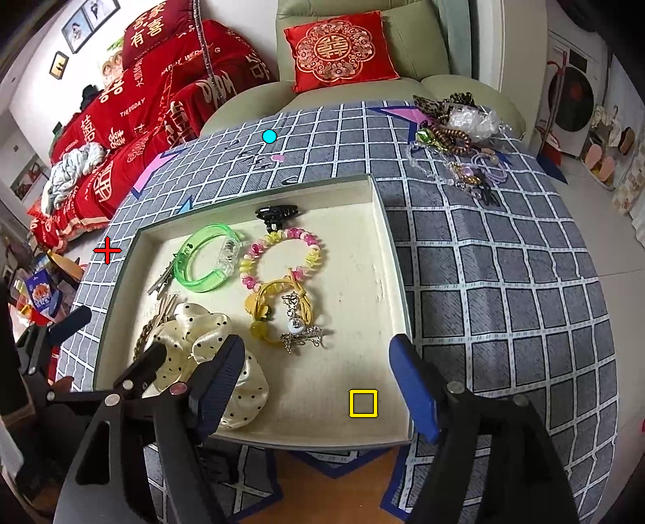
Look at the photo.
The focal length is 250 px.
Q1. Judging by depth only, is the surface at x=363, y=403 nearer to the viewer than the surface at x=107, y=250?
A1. yes

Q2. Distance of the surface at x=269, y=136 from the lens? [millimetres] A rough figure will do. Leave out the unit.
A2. 353

